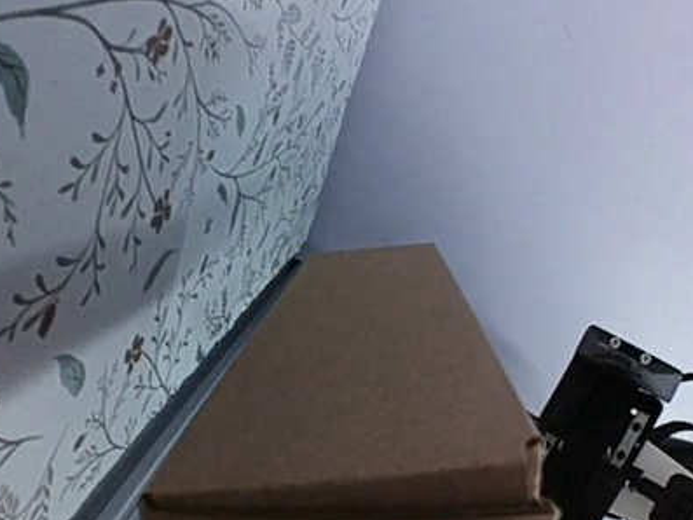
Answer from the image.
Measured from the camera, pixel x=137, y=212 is 20 centimetres away.
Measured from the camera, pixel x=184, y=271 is 28 centimetres away.
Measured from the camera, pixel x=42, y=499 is 18 centimetres away.
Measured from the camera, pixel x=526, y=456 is 7 centimetres away.
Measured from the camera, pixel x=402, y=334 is 13 centimetres away.
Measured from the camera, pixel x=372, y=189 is 73 centimetres away.
